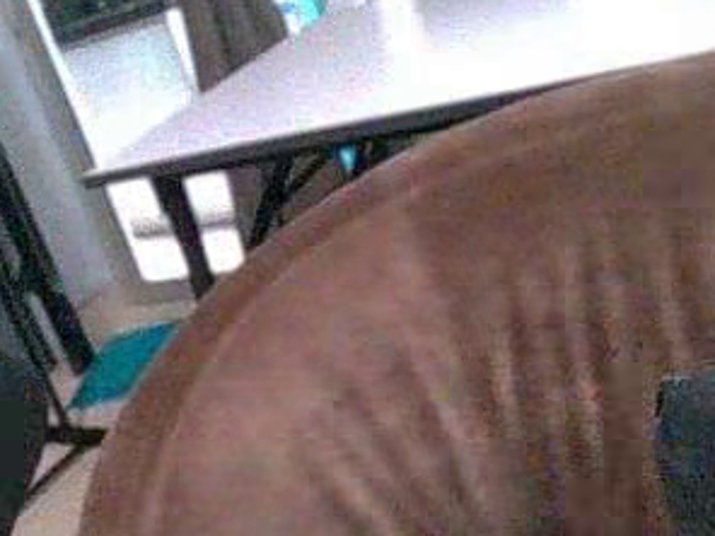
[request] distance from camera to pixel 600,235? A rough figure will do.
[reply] Around 70 centimetres.
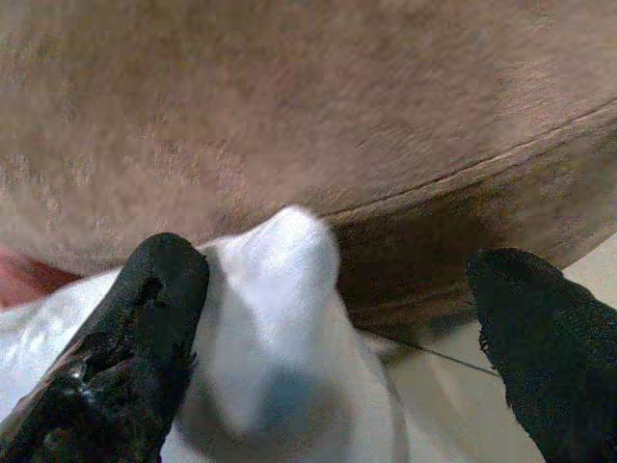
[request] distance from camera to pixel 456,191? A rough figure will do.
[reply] Around 12 centimetres.
